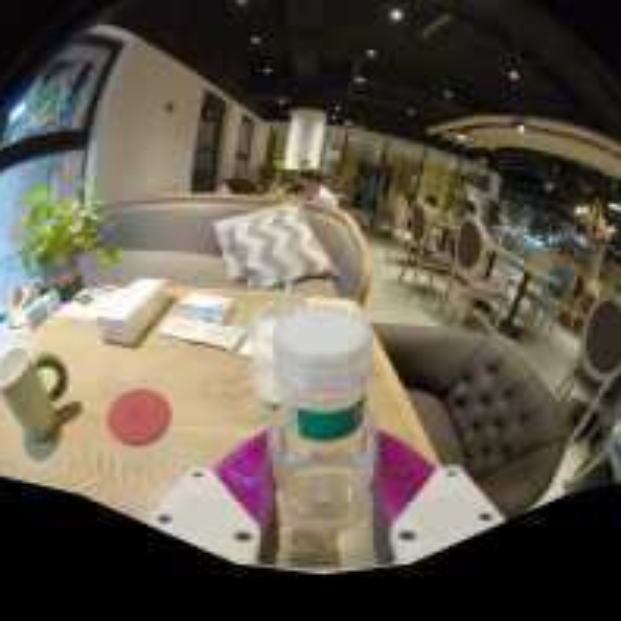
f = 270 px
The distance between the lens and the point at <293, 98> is 3.9 m.
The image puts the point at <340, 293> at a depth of 1.2 m.
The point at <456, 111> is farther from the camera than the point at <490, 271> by 0.6 m.
